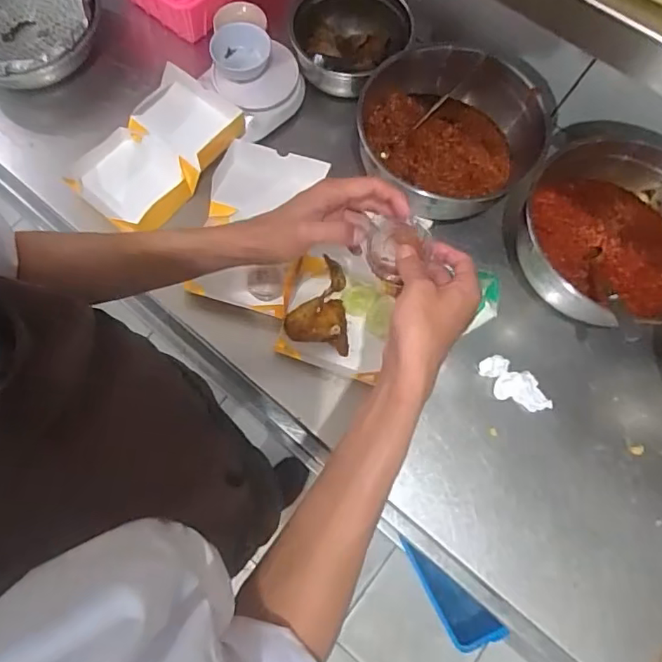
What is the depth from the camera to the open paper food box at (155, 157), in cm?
84.9
